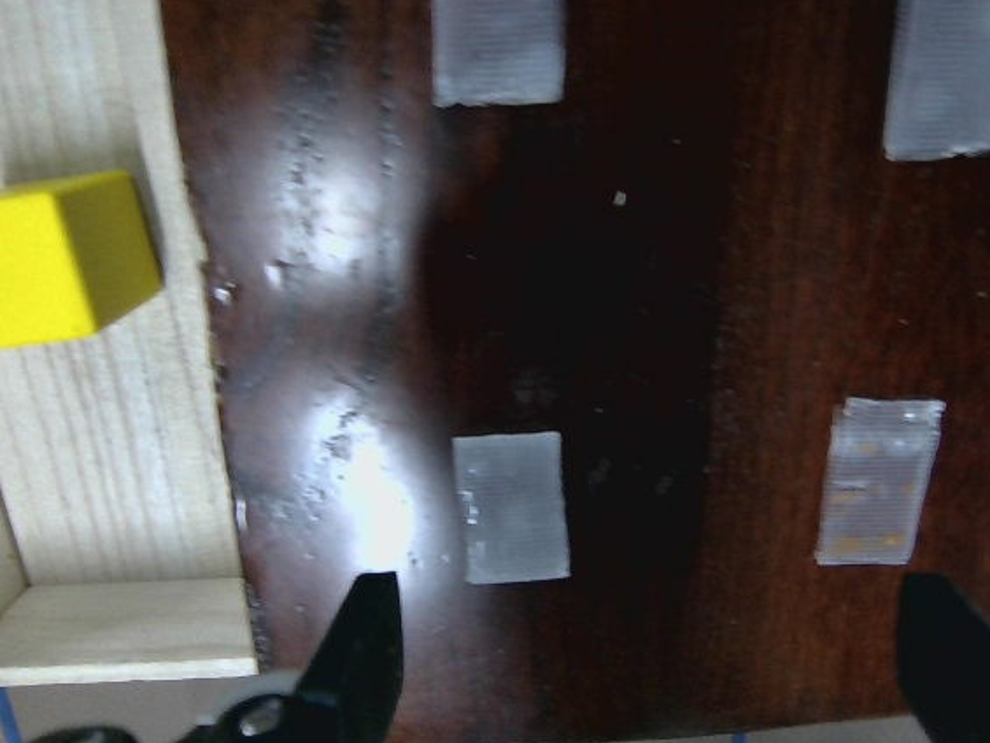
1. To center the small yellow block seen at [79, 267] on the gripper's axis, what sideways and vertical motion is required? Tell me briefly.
Shift 0.168 m left and 0.037 m up.
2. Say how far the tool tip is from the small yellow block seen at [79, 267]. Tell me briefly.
About 0.199 m straight-line.
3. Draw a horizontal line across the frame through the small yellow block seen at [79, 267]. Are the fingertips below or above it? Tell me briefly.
In the frame, the fingertips are below the small yellow block seen at [79, 267].
